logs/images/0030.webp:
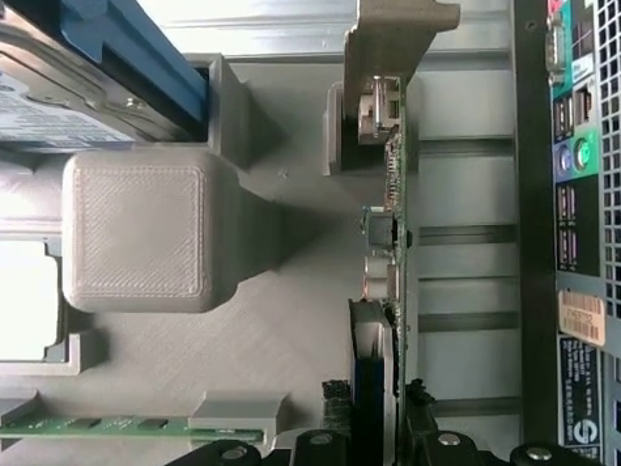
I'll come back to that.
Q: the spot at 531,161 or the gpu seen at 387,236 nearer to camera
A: Going with the gpu seen at 387,236.
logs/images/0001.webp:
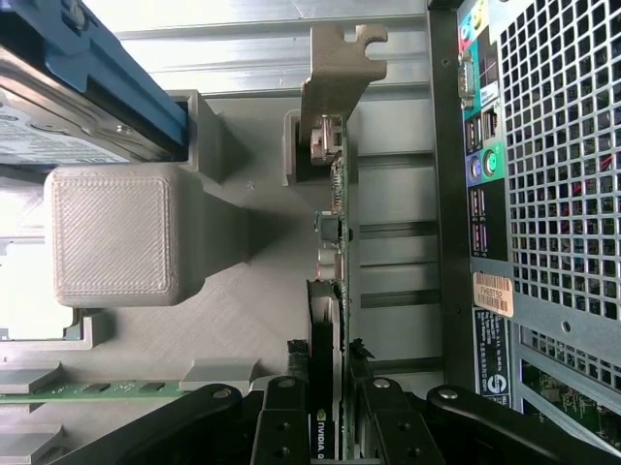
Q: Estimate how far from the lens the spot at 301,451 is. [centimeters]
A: Depth: 7.2 centimeters.
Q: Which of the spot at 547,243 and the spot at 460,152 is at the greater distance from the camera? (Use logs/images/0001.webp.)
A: Farther: the spot at 460,152
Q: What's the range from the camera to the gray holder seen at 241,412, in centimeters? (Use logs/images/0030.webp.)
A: I'd estimate 21.7 centimeters.
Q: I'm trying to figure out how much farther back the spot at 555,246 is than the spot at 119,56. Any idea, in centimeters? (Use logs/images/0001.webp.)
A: Close to 2.4 centimeters.
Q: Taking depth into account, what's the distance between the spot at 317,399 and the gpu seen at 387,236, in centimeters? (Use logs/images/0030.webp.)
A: My estimate is 11.3 centimeters.
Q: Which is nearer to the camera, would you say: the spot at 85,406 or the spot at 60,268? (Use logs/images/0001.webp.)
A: The spot at 60,268 is nearer.
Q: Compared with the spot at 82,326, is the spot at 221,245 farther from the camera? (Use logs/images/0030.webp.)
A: No.
